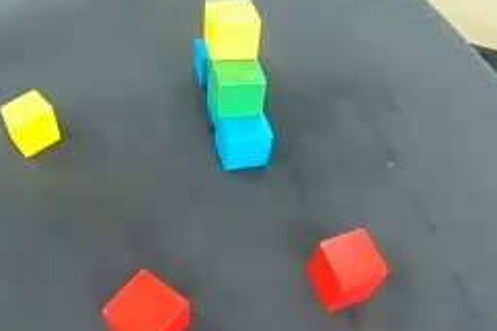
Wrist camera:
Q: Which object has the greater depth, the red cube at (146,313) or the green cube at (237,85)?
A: green cube
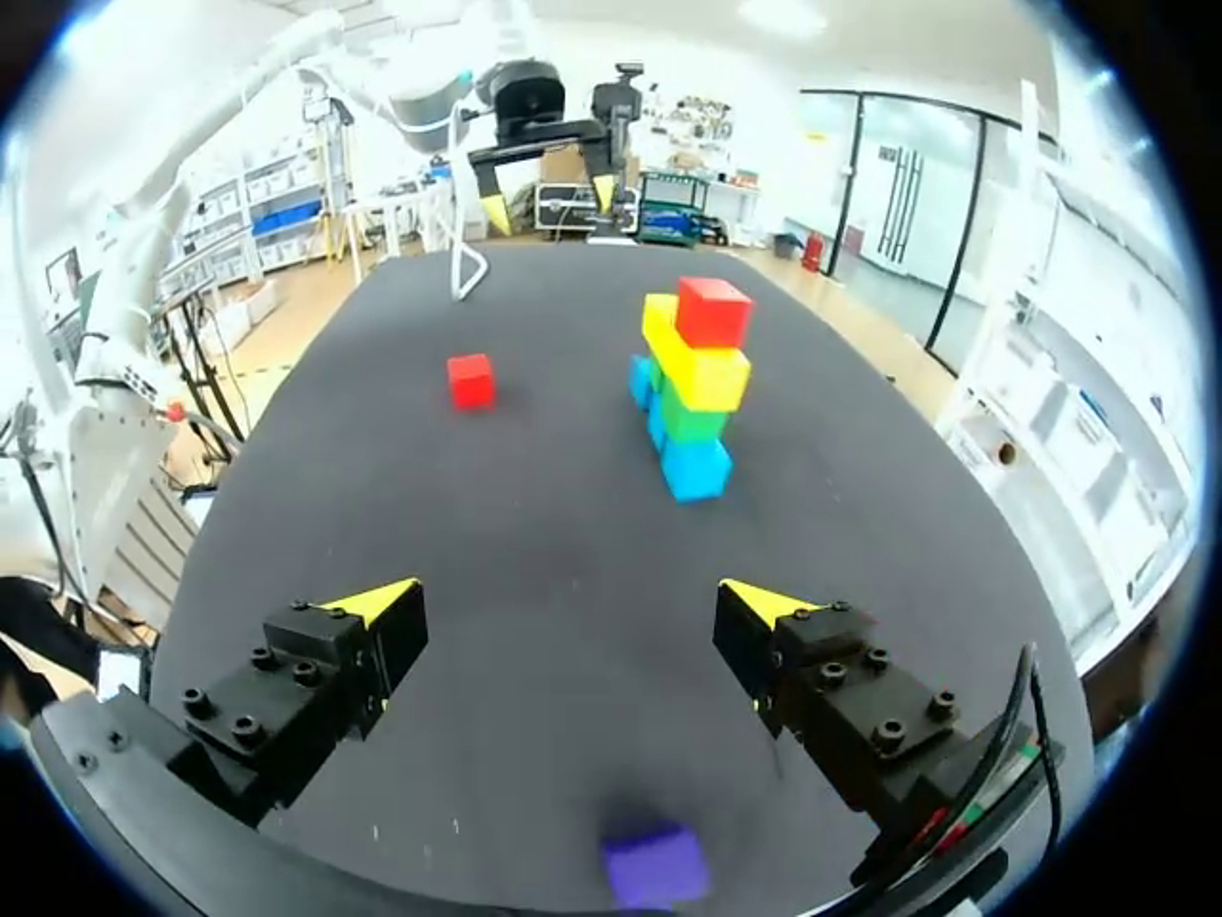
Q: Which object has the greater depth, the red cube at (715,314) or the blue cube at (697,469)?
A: blue cube
